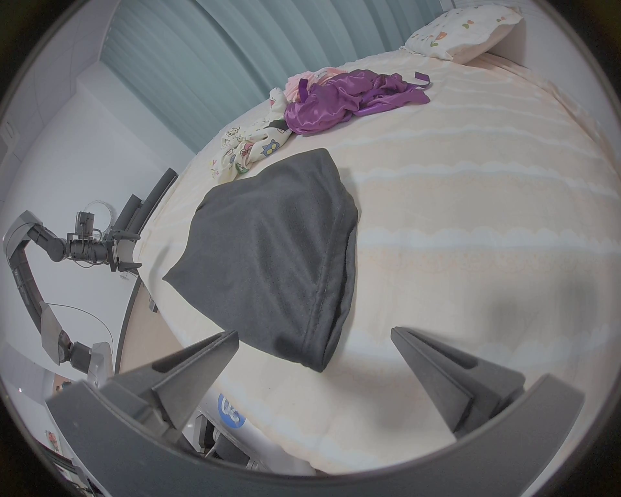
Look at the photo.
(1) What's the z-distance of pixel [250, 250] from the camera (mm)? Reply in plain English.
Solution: That's 151 millimetres.
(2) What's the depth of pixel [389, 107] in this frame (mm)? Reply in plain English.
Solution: Roughly 204 millimetres from the viewpoint.
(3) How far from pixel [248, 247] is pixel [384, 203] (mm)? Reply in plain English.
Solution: roughly 132 millimetres
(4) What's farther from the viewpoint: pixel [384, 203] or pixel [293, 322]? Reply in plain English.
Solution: That would be pixel [384, 203].
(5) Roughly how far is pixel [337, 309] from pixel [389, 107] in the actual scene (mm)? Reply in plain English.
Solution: 305 millimetres
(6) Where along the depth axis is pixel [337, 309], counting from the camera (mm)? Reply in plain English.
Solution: The depth is 108 millimetres.
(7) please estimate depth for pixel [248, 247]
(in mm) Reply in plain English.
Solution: It's about 155 millimetres away.
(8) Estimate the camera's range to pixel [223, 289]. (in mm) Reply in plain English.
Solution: Pixel [223, 289] sits about 159 millimetres away.
